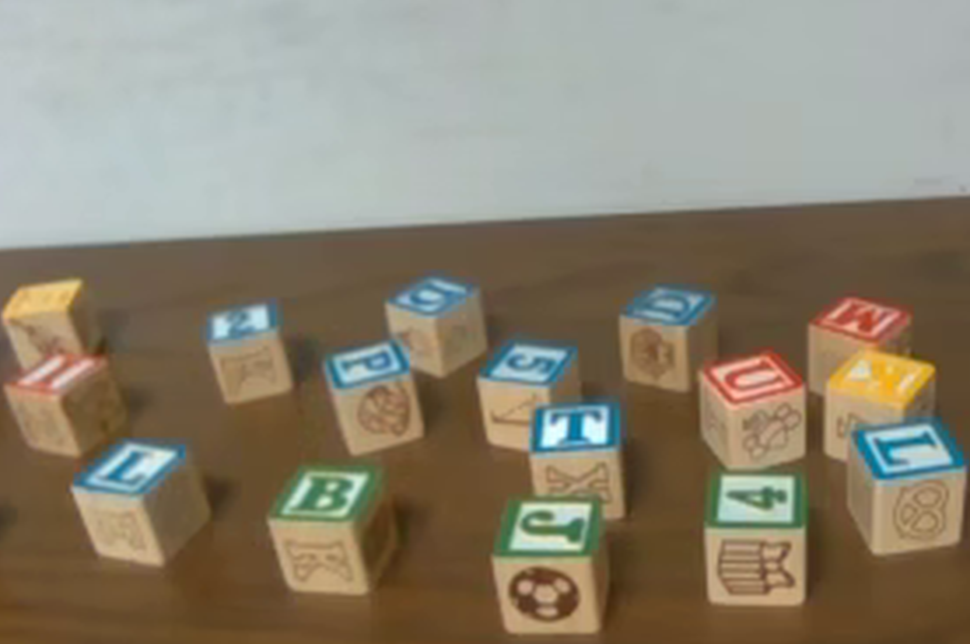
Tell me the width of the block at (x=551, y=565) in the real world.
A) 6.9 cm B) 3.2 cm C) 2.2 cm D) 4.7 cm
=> B)
